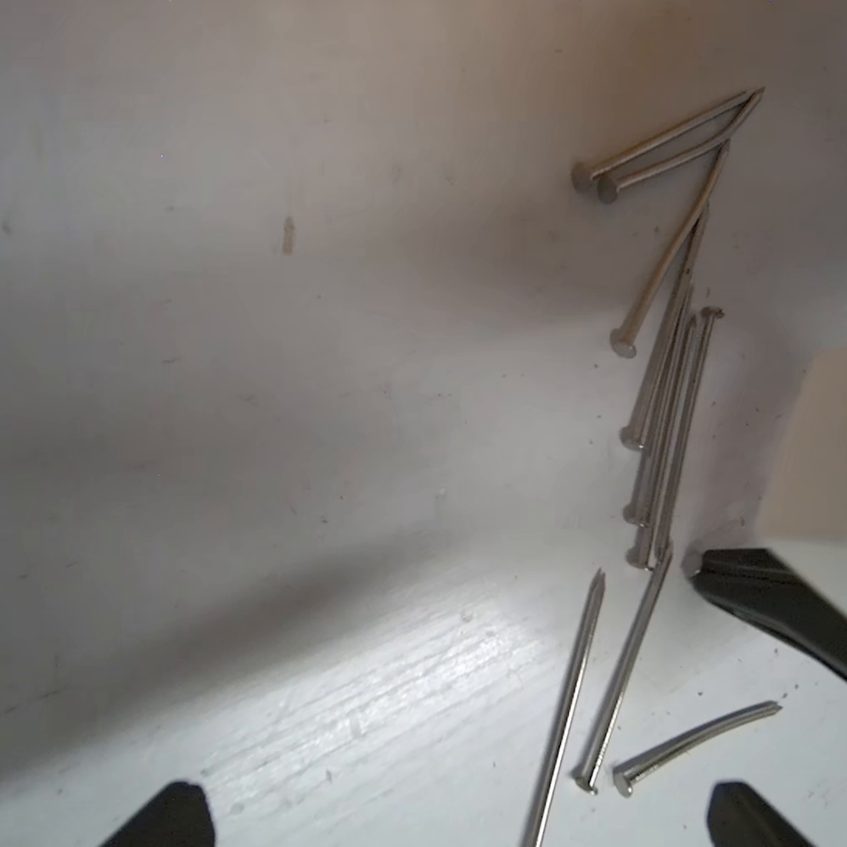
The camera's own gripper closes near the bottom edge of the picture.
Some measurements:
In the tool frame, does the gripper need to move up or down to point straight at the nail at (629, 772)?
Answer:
down
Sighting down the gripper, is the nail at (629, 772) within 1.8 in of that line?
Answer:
no
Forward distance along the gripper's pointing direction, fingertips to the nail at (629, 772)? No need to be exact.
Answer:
6 cm
